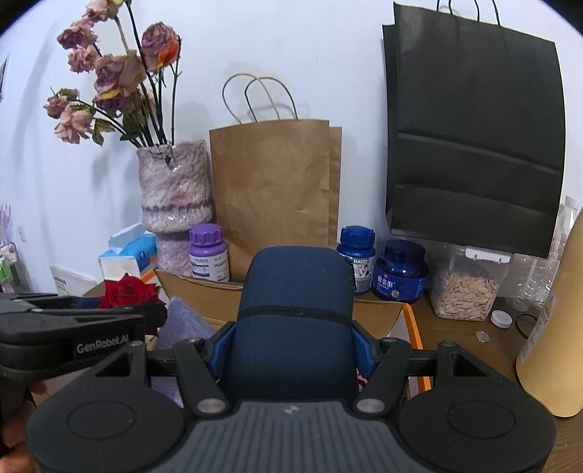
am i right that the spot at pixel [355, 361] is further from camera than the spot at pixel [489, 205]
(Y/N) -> N
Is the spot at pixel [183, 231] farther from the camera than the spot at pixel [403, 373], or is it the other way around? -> the spot at pixel [183, 231]
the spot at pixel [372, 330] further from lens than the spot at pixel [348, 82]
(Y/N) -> N
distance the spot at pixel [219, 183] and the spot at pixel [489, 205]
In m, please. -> 0.406 m
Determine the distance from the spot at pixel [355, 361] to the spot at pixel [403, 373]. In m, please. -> 0.044 m
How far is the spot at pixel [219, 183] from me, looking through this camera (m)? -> 0.427 m
